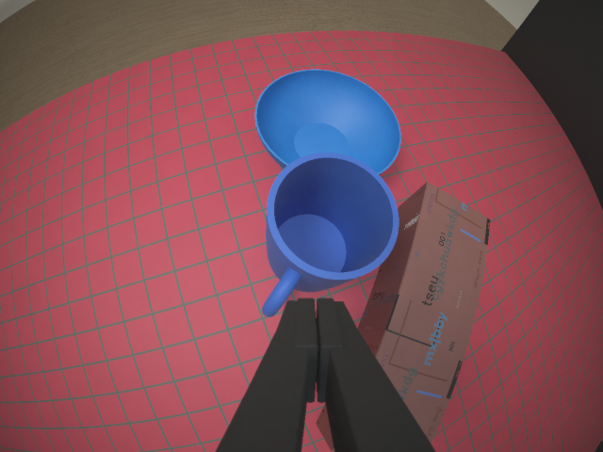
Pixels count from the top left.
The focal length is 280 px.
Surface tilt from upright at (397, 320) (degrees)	90
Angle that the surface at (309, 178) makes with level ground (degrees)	90
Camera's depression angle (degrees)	69
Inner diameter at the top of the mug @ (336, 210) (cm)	7.1
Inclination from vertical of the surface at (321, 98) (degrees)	48
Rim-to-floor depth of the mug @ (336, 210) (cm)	9.3
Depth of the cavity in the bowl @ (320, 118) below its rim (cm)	4.5
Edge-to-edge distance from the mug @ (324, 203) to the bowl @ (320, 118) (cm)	0.6
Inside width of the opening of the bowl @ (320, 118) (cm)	13.7
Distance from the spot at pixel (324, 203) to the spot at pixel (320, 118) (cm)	11.8
